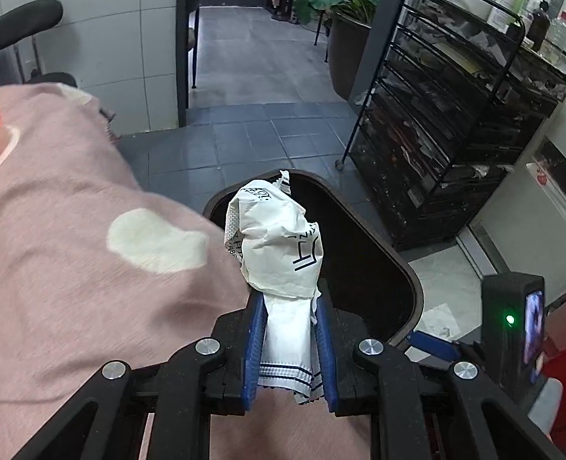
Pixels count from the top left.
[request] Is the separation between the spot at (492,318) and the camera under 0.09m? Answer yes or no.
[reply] no
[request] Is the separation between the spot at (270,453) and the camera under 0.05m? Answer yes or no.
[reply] no
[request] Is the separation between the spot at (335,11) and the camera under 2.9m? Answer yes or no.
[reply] yes
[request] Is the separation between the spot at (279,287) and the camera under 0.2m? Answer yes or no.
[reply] yes
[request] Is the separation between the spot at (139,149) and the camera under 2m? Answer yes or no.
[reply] yes
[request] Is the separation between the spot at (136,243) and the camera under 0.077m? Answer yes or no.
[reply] no
